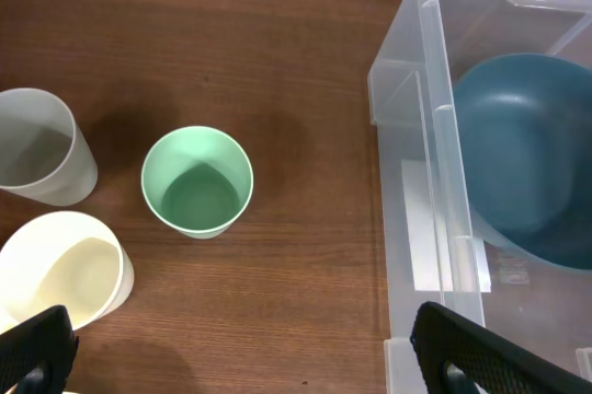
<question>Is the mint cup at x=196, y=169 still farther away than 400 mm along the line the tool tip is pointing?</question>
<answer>No</answer>
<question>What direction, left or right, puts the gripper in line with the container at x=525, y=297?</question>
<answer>Right</answer>
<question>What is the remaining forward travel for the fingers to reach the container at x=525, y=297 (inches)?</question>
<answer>7.0 in</answer>
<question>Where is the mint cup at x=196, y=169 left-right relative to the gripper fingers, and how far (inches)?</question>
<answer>Left: 1.8 in</answer>
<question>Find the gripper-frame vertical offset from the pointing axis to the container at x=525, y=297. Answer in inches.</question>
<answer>Down: 5.9 in</answer>
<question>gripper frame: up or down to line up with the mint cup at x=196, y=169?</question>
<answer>Down</answer>
